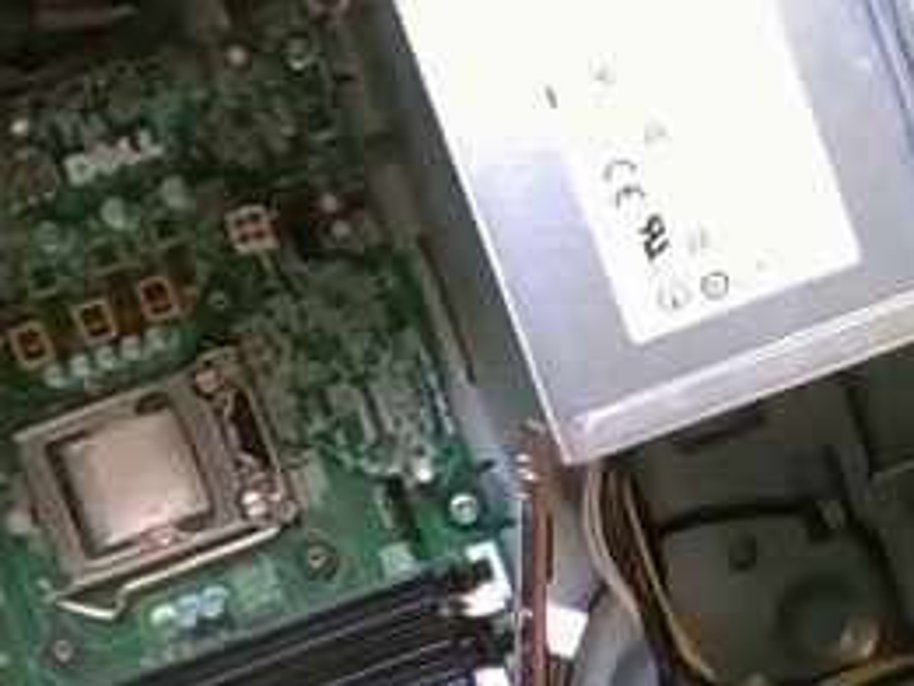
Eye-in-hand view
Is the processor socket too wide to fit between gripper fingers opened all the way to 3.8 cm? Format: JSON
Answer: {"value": true}
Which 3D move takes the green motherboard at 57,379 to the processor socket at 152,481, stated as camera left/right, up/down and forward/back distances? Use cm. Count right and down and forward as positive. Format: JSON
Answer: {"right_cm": 2.4, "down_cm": 2.7, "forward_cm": 0.7}
